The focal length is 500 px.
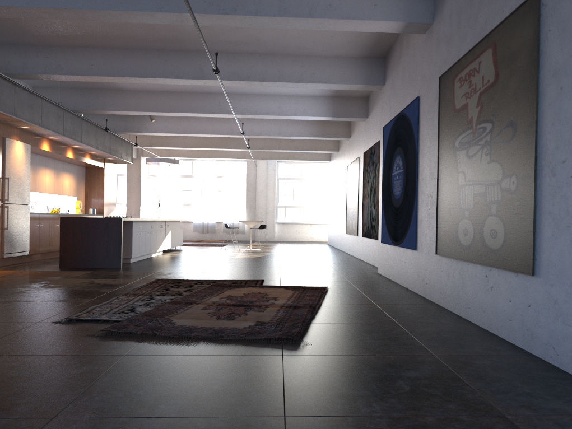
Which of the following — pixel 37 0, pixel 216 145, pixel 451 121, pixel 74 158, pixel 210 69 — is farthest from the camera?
pixel 216 145

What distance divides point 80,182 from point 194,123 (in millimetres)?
3695

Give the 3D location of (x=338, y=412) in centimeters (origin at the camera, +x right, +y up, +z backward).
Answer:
(27, -99, -246)

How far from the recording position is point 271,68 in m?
9.06

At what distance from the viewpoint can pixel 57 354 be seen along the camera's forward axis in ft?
11.5

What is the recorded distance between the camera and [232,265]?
10.4 metres

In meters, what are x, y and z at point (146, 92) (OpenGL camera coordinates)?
(-3.28, 2.88, -11.90)

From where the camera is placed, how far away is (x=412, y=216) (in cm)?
693

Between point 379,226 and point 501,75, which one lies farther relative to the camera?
point 379,226

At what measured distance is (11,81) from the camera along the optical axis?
8.75 meters

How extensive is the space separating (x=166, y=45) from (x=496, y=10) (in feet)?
19.7

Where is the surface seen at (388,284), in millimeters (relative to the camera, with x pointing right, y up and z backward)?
(1592, -1082, -7613)

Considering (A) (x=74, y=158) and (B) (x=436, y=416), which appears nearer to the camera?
(B) (x=436, y=416)

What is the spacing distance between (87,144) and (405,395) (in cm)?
1151

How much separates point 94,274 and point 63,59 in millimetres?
3853

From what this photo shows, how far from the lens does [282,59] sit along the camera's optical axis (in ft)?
29.7

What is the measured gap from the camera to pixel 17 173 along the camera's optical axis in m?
9.99

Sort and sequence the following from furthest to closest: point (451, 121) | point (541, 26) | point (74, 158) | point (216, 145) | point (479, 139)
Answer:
point (216, 145) > point (74, 158) > point (451, 121) > point (479, 139) > point (541, 26)

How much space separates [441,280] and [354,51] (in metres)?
4.81

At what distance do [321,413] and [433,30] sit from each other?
5245 mm

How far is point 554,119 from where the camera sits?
3381 millimetres

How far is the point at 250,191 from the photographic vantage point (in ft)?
76.5

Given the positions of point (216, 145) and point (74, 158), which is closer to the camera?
point (74, 158)
